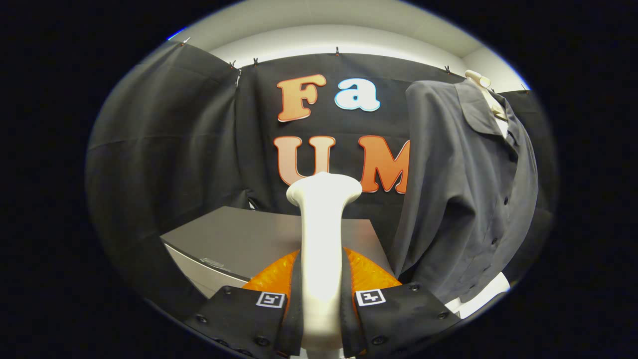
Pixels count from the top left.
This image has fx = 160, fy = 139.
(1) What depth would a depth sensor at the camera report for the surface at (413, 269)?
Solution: 222 millimetres
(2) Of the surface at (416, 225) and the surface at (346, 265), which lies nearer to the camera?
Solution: the surface at (346, 265)
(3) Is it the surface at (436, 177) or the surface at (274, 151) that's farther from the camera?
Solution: the surface at (274, 151)
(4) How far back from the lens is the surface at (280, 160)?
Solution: 894 millimetres
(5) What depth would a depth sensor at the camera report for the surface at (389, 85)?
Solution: 733 millimetres
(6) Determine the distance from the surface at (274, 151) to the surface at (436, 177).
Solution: 858 millimetres
